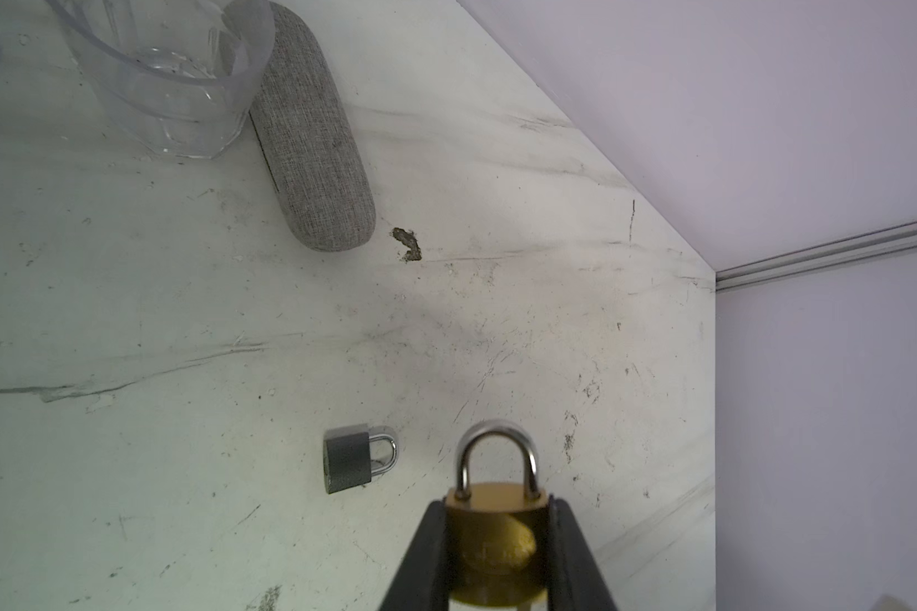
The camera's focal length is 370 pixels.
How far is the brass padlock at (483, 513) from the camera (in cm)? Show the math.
Physical size ≈ 2.0 cm
Endpoints: (447, 513), (547, 513)
Apparent size = 547 - 447 = 100 px
Distance = focal length * physical size / apparent size = 370 * 2.0 / 100 = 7.4 cm
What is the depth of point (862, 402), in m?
0.549
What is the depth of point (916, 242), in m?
0.555
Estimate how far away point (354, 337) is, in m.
0.280
